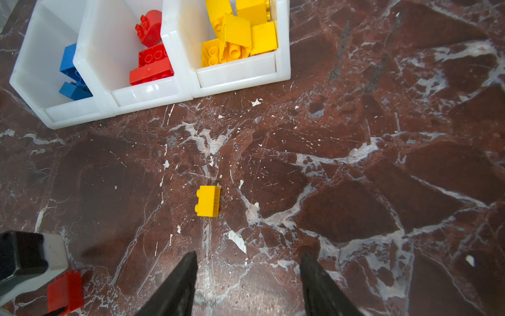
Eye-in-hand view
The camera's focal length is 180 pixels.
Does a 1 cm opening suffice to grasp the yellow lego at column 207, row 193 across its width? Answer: no
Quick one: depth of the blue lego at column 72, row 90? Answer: 27.5 cm
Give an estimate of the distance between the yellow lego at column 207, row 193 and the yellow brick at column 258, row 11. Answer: 22.9 cm
